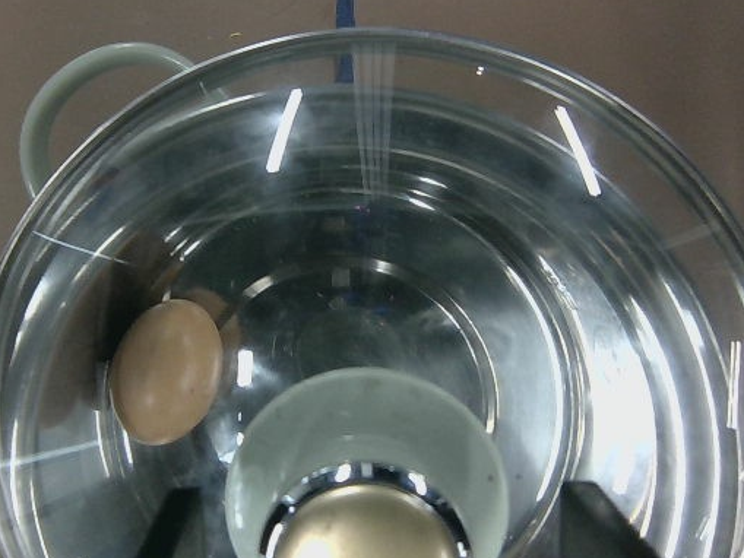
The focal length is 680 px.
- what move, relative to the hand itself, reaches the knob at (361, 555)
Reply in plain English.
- For the jaws to reach the knob at (361, 555), they need to travel 0.2 inches left, 0.2 inches down and 0.3 inches back.
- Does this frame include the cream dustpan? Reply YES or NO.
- NO
